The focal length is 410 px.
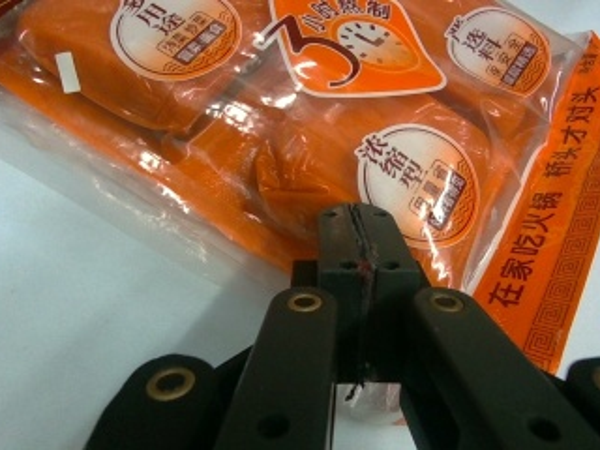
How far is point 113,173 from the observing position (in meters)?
0.116

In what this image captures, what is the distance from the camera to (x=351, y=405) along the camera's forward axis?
0.296ft

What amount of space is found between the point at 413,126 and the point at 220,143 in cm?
5.0

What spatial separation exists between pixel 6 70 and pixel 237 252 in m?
0.083

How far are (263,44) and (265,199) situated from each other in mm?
40

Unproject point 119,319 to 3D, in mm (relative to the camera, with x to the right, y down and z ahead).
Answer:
(-45, 24, 102)

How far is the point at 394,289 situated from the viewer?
74 mm

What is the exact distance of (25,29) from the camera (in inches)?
4.39

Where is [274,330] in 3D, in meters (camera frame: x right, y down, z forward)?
(-0.004, 0.016, 0.062)

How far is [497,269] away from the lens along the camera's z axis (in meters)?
0.108

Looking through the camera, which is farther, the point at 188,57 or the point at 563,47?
the point at 563,47

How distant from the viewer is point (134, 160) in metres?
0.112

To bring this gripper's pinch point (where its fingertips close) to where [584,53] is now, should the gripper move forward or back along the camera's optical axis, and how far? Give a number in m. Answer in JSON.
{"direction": "forward", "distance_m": 0.043}

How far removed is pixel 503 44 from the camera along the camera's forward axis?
130 millimetres

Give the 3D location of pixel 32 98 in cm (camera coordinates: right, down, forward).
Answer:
(-7.4, -3.5, 11.4)

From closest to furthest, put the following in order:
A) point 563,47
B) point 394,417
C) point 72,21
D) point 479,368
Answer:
point 479,368, point 394,417, point 72,21, point 563,47

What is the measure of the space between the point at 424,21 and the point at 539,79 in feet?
0.142

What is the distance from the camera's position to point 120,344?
0.100 meters

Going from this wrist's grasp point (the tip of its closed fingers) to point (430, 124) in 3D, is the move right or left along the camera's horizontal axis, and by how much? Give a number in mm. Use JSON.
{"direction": "right", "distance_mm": 21}

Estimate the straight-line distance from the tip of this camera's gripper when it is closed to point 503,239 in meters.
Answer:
0.048

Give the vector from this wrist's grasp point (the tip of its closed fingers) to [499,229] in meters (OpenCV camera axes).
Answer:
(0.044, -0.005, 0.004)

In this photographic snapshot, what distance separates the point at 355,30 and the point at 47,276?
0.104 m

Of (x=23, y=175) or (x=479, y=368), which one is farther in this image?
(x=23, y=175)

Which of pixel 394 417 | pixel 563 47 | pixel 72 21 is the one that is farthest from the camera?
pixel 563 47

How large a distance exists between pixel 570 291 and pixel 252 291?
0.081m

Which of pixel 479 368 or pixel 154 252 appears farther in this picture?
pixel 154 252

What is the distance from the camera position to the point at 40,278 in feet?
0.336
